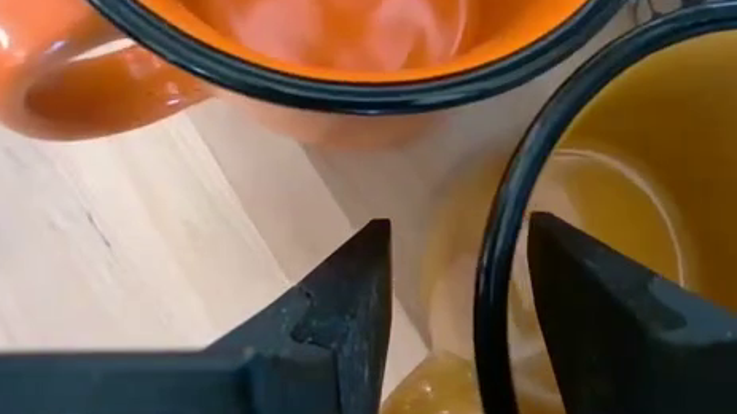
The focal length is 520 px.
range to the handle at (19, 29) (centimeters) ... 8.5
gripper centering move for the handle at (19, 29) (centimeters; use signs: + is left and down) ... [7.5, -4.6]
